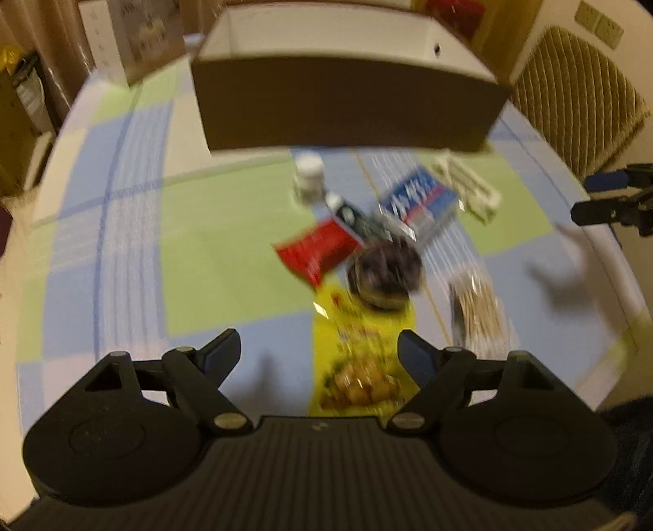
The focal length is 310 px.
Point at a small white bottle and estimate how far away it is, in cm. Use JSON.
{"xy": [309, 166], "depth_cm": 25.2}
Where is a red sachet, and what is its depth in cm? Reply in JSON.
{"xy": [314, 255], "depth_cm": 23.2}
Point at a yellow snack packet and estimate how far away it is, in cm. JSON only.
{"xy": [361, 378], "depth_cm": 19.4}
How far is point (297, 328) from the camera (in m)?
0.23
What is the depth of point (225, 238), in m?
0.26
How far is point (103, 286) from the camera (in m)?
0.23
